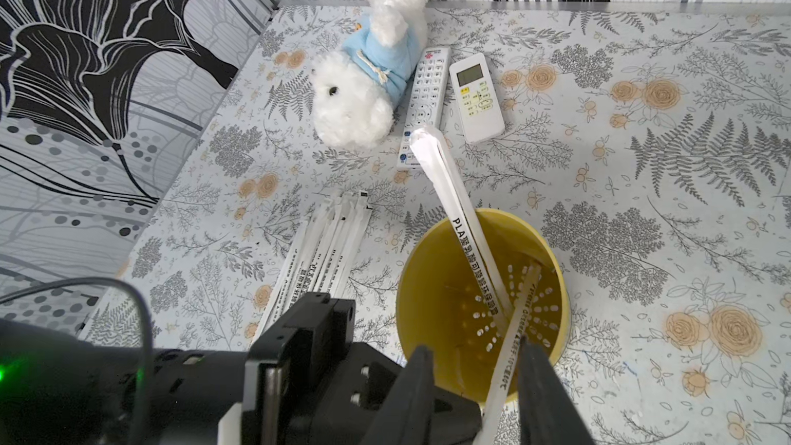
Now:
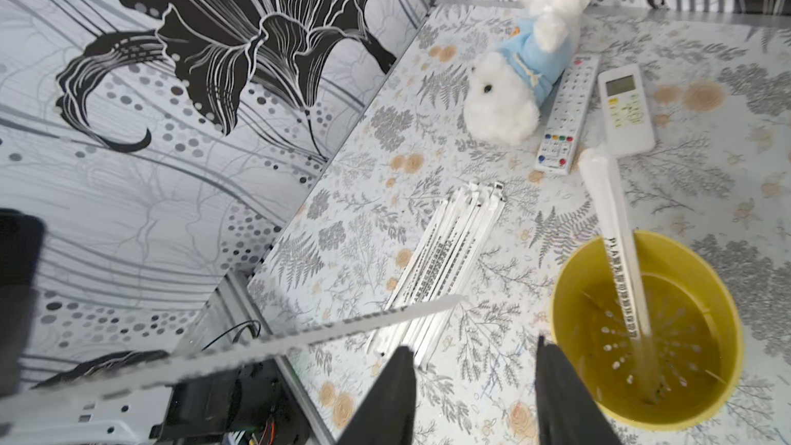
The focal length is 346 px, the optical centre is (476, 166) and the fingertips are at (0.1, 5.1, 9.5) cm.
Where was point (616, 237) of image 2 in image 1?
[460, 216]
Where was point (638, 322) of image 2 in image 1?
[497, 298]
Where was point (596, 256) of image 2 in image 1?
[448, 242]
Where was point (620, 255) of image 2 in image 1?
[467, 234]
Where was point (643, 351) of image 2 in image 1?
[504, 325]
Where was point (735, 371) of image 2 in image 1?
[560, 324]
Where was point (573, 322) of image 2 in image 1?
[443, 316]
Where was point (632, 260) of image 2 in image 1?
[478, 237]
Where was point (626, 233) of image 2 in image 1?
[468, 210]
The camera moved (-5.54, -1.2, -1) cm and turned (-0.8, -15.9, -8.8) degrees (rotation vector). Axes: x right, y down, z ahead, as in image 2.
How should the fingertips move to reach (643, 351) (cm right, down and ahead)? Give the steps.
Same point in image 1: (504, 325)
Lens distortion: small
With the camera's turn undone = (504, 325) rotated by (0.8, 15.9, 8.8) degrees = (578, 338)
Shift in x = 578 - 643 = -65 px
Pixels from centre = 578 - 476 = 102 px
Depth = (focal length * move right - pixels from centre * move ahead) / shift = (346 * (-5.54) - 102 * (-1)) / (-65) = (-1916.84 - (-102)) / (-65) = -1814.84 / (-65) = 27.9 cm
Right of the camera: about 13.6 cm
Down from the camera: about 13.9 cm
From the fingertips = (right, down, depth) - fingertips = (13.6, 13.9, 27.9) - (0.1, 5.1, 9.5) = (13.5, 8.8, 18.4) cm
Would closing now pinch that exact spot? no
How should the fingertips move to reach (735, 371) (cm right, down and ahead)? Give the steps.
Same point in image 1: (560, 324)
Lens distortion: small
With the camera's turn undone = (560, 324) rotated by (0.8, 15.9, 8.8) degrees = (642, 354)
Shift in x = 642 - 735 = -93 px
Pixels from centre = 642 - 476 = 166 px
Depth = (focal length * move right - pixels from centre * move ahead) / shift = (346 * (-5.54) - 166 * (-1)) / (-93) = (-1916.84 - (-166)) / (-93) = -1750.84 / (-93) = 18.8 cm
Right of the camera: about 14.2 cm
Down from the camera: about 10.4 cm
From the fingertips = (right, down, depth) - fingertips = (14.2, 10.4, 18.8) - (0.1, 5.1, 9.5) = (14.1, 5.3, 9.3) cm
Would closing now pinch that exact spot? no
